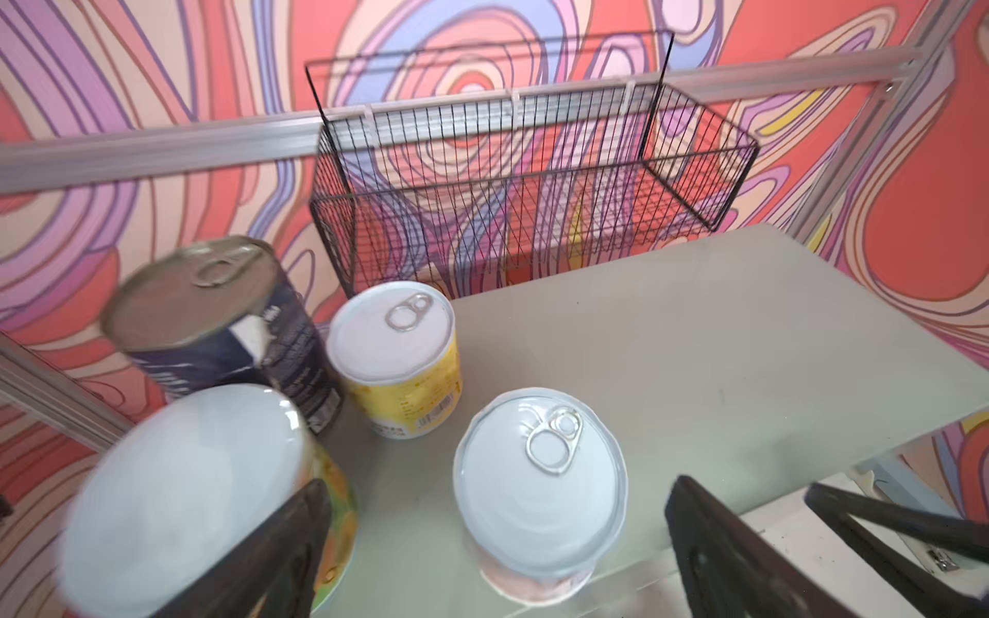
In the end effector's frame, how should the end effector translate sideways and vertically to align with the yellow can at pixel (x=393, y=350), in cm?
left: 5.8 cm, down: 2.4 cm
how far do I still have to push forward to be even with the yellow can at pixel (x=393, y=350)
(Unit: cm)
10.6 cm
